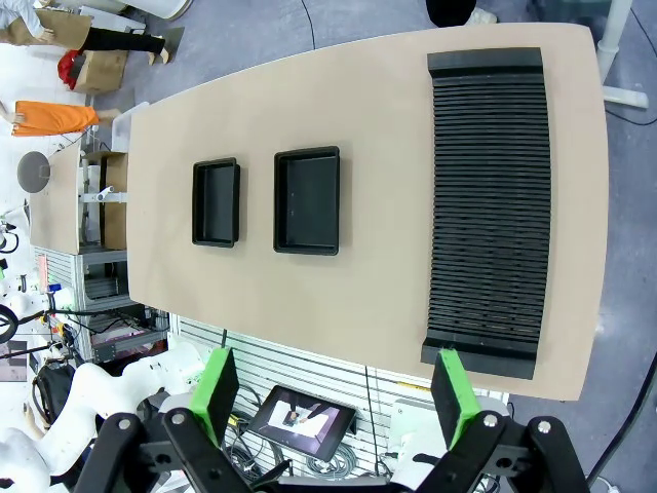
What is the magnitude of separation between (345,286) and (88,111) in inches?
108.22

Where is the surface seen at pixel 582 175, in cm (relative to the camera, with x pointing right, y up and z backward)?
(37.1, 11.9, -43.5)

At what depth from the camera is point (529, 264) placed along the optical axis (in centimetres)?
47.5

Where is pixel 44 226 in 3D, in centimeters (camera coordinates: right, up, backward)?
(-186.1, 19.8, -189.9)

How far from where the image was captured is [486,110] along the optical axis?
48.2 cm

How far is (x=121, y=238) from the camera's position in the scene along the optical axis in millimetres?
1990

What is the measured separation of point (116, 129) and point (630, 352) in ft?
11.057

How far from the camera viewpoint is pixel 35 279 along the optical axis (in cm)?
208.2

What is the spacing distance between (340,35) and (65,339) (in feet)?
7.327

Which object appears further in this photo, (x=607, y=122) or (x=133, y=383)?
(x=607, y=122)

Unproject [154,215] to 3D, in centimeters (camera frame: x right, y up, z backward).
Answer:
(-48.5, 11.6, -94.6)

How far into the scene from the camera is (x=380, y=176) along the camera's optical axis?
0.605 metres

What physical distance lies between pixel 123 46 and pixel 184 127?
1902mm

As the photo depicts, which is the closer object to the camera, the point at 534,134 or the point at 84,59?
the point at 534,134

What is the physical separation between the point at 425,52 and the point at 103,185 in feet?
7.407

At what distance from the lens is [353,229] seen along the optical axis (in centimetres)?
64.0

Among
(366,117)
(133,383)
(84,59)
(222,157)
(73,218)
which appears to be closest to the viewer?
(366,117)

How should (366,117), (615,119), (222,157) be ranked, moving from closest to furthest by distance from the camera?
1. (366,117)
2. (222,157)
3. (615,119)

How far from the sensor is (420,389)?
733 mm

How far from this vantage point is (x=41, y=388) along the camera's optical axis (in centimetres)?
155.6

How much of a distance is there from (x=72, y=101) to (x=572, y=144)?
3923 millimetres

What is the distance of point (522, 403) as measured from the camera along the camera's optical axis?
4.258ft

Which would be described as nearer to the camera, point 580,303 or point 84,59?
point 580,303
